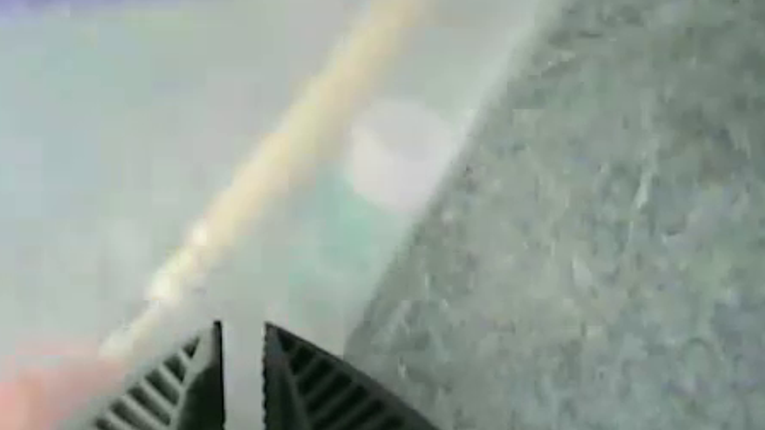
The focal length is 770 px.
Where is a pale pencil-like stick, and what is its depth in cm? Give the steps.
Position in the image: (291, 151)
Opposite edges: (255, 150), (295, 182)
Apparent size = sqrt((295 - 255)**2 + (182 - 150)**2) = 51 px
Real size ~ 2.1 cm
Depth = focal length * real size / apparent size = 770 * 2.1 / 51 = 31.7 cm
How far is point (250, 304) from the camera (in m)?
0.286
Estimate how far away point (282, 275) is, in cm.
29.0
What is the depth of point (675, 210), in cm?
29.5
